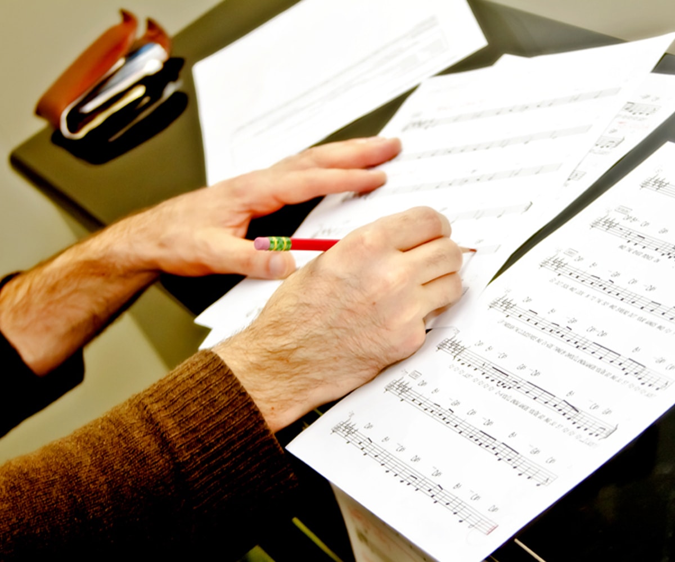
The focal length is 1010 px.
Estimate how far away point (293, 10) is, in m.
1.006
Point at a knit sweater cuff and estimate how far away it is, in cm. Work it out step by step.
Position in the image: (219, 437)
Edge pixels: (176, 370), (259, 508)
Size in the image = √((259 − 176)² + (508 − 370)²) = 161 px
Physical size ≈ 10.3 cm
Distance = focal length × physical size / size in the image = 1010 × 10.3 / 161 = 64.6 cm
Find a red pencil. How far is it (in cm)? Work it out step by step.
Position in the image: (304, 244)
Edge pixels: (253, 242), (476, 250)
Size in the image = √((476 − 253)² + (250 − 242)²) = 223 px
Physical size ≈ 15.0 cm
Distance = focal length × physical size / size in the image = 1010 × 15.0 / 223 = 67.9 cm
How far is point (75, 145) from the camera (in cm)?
98.3
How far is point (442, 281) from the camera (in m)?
0.656
